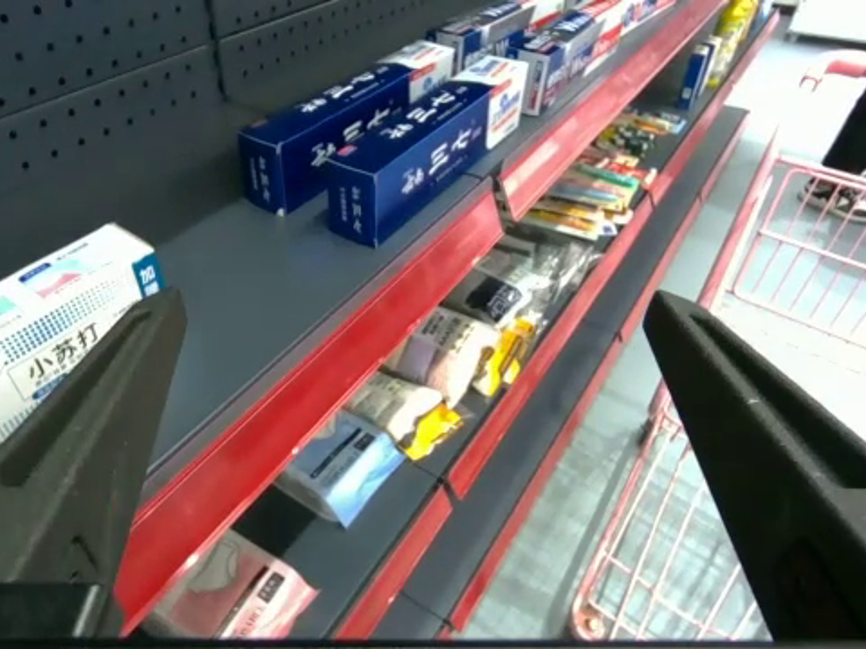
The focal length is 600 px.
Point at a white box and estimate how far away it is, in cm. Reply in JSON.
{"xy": [502, 73], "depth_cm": 47.0}
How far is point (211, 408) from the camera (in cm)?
29.3
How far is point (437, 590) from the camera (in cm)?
105.2
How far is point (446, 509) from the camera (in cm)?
76.1
